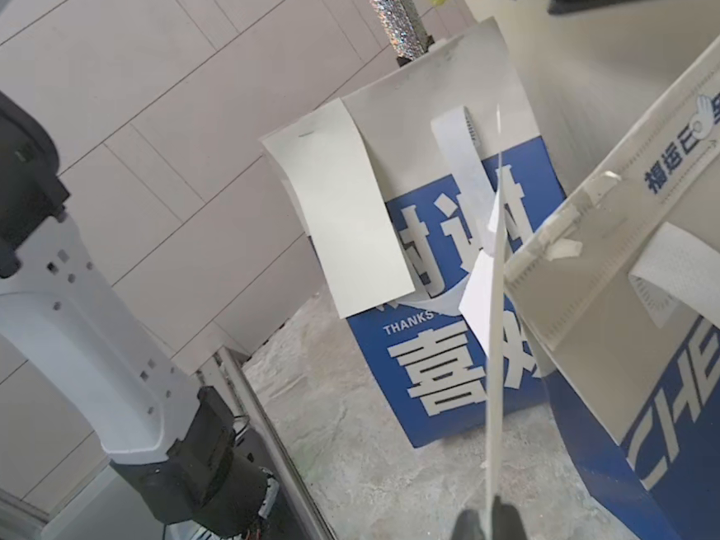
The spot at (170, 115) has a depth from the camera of 779 mm.
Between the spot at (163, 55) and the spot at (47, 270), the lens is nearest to the spot at (47, 270).
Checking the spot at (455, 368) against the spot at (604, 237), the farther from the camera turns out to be the spot at (455, 368).
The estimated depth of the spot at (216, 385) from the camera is 828 mm.
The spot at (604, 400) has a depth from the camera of 197 mm.
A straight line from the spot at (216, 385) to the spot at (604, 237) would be 712 mm long.
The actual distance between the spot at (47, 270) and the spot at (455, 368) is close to 277 mm.
